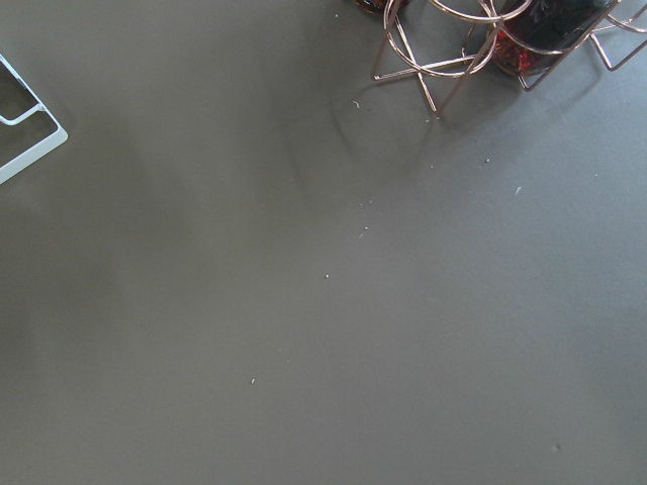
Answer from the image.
**Question:** i need the depth for pixel column 444, row 206
(Unit: mm)
**Answer:** approximately 382 mm

**Question:** What's the depth to pixel column 107, row 105? (Unit: mm)
**Answer:** approximately 368 mm

**Question:** How much is the distance from pixel column 621, row 351 to pixel column 426, row 29? (Unit: mm)
**Answer:** approximately 317 mm

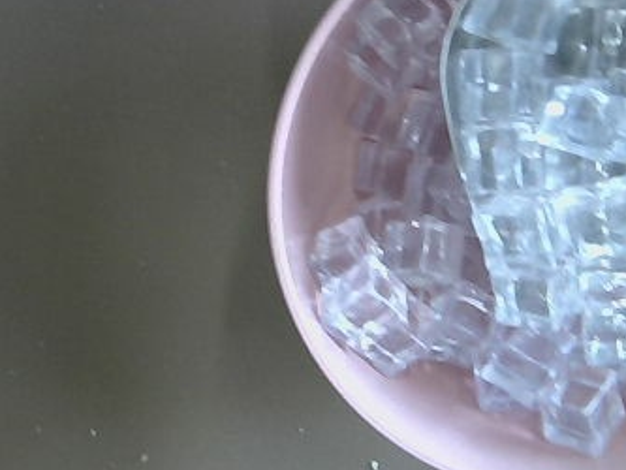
**Question:** i need the depth for pixel column 106, row 442
(Unit: mm)
**Answer:** approximately 371 mm

**Question:** What's the depth to pixel column 252, row 125? (Unit: mm)
**Answer:** approximately 361 mm

**Question:** How much is the distance from pixel column 363, row 286 to pixel column 252, row 125? (Unit: mm)
**Answer:** approximately 96 mm

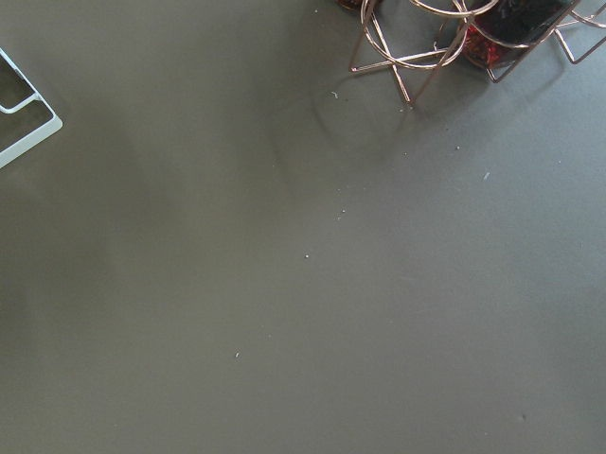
**Question:** i need the depth for pixel column 474, row 71
(Unit: mm)
**Answer:** approximately 418 mm

**Question:** What's the depth to pixel column 332, row 160? (Unit: mm)
**Answer:** approximately 378 mm

**Question:** How much is the distance from pixel column 62, row 336 to pixel column 307, row 128? (Unit: mm)
**Answer:** approximately 251 mm

